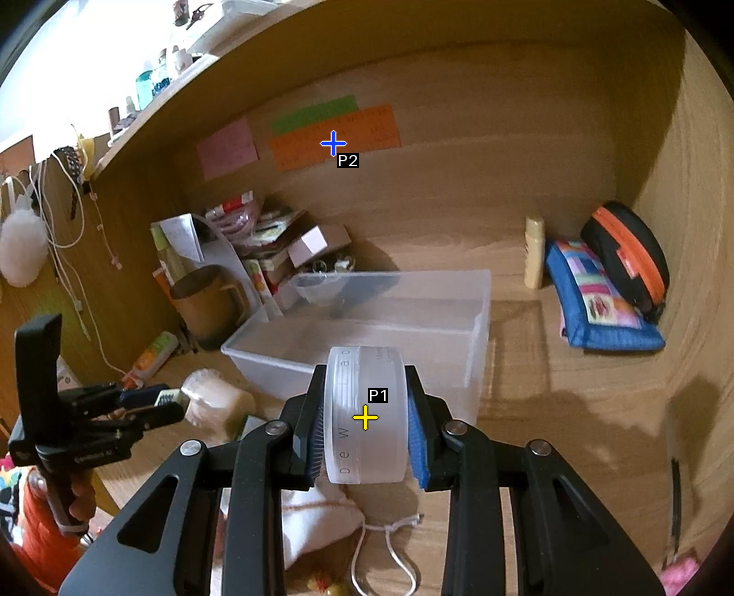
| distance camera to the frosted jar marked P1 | 9 centimeters |
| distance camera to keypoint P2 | 37 centimeters |
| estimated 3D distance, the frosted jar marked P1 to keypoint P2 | 39 centimeters |
